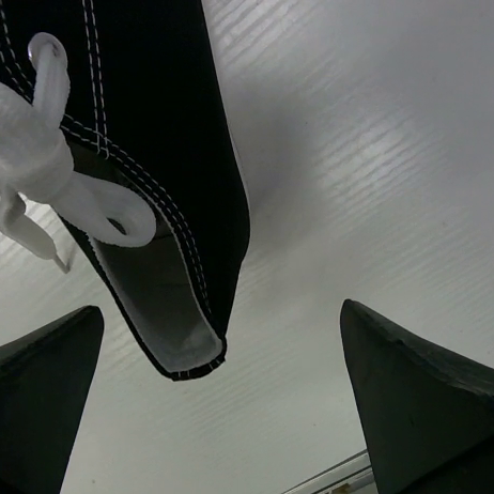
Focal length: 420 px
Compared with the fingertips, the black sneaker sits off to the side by 20 mm left.
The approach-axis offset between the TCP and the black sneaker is 21 mm.
